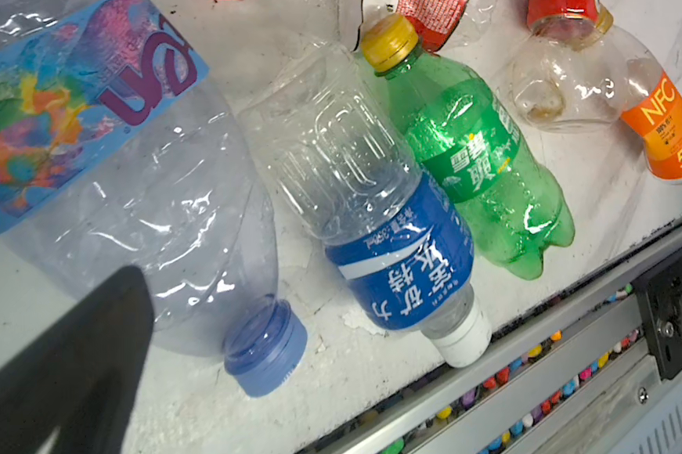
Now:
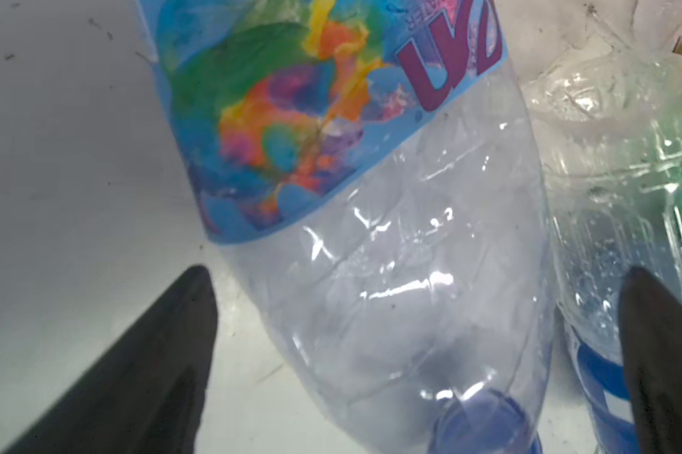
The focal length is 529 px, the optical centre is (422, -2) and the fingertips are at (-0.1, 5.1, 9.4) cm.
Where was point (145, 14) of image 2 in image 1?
out of view
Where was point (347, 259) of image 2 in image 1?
[90, 222]
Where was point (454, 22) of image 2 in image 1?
[140, 69]
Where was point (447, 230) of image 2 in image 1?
[167, 190]
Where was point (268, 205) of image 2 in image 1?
[20, 202]
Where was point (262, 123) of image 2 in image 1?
[4, 158]
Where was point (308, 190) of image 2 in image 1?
[46, 187]
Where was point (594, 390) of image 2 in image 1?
[335, 269]
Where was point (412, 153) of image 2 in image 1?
[135, 151]
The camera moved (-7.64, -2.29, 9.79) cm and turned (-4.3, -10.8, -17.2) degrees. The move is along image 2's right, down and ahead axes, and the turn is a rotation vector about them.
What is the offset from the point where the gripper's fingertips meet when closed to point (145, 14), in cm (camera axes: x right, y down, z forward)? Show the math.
In image 1: out of view, so can't triangulate
Depth ≈ 9.1 cm
Right of the camera = (x - centre x) × depth / focal length = (145 - 422) × 9.1 / 529 = -4.8 cm
Down from the camera = (y - centre y) × depth / focal length = (14 - (-2)) × 9.1 / 529 = 0.3 cm
From the fingertips = (right, down, depth) - fingertips = (-4.8, 0.3, 9.1) - (-0.1, 5.1, 9.4) = (-4.7, -4.8, -0.3) cm
Between the fingers? no
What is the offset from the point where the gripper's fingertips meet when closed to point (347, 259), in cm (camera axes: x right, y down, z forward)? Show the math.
In image 1: (90, 222)
Lens distortion: small
Without the rotation = (90, 222) rotated by (4.3, 10.8, 17.2) degrees = (181, 77)
Parallax in y = 77 - 259 = -182 px
Pixels from centre = 77 - (-2) = 79 px
Depth = (focal length × move down - pixels from centre × move ahead) / parallax = (529 × (-2.29) - 79 × 9.79) / (-182) = (-1211.41 - 773.41) / (-182) = -1984.82 / (-182) = 10.9 cm
Right of the camera ≈ -1.6 cm
Down from the camera ≈ 5.0 cm
From the fingertips = (right, down, depth) - fingertips = (-1.6, 5.0, 10.9) - (-0.1, 5.1, 9.4) = (-1.5, -0.1, 1.5) cm
Between the fingers? maybe
